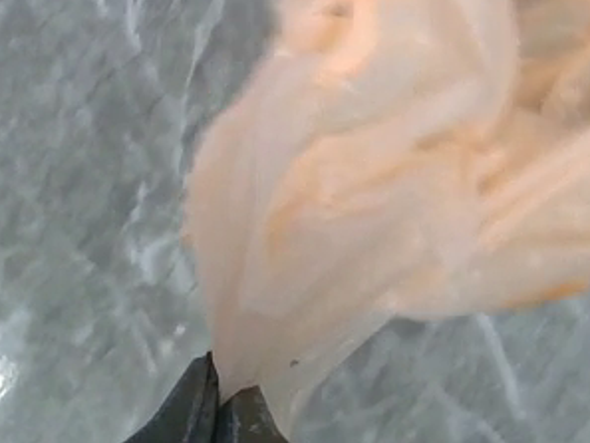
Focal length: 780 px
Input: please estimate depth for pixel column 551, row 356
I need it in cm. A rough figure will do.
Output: ~39 centimetres
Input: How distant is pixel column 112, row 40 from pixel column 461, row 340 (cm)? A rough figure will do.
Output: ~22 centimetres
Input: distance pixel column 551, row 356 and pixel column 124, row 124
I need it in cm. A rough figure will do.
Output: ~24 centimetres
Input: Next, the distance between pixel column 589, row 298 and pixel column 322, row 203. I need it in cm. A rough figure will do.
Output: ~31 centimetres
